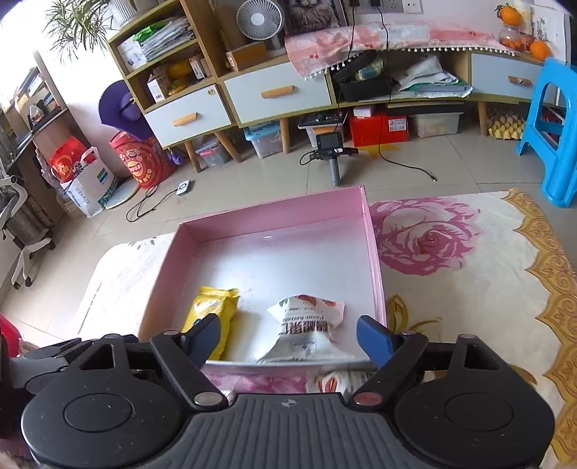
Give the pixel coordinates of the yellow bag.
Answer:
(212, 308)

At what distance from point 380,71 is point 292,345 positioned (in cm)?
91.6

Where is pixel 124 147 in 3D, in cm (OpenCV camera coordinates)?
(-83.4, -45.8, 116.1)

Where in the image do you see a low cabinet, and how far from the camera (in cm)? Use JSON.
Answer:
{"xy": [281, 94], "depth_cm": 90.5}

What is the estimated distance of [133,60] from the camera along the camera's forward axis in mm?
818

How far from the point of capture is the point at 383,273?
271mm

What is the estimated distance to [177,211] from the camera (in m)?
1.096

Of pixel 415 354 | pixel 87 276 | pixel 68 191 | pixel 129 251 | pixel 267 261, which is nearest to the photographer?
pixel 415 354

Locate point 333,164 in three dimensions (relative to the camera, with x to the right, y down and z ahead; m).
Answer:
(0.151, -0.234, 0.882)

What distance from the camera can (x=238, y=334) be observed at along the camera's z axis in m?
0.267

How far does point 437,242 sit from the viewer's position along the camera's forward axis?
276 millimetres

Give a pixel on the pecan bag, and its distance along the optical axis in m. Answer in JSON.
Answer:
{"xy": [307, 330], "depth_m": 0.202}

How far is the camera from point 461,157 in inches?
33.39

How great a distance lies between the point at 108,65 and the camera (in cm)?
99.5

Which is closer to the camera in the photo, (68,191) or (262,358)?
(262,358)

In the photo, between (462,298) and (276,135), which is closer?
(462,298)

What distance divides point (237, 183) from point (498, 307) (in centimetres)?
102.3

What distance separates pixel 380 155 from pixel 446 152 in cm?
26.9

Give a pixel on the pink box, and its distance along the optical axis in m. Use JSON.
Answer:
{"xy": [274, 211], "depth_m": 0.338}

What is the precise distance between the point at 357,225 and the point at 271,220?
0.109m

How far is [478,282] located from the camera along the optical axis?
0.228 meters
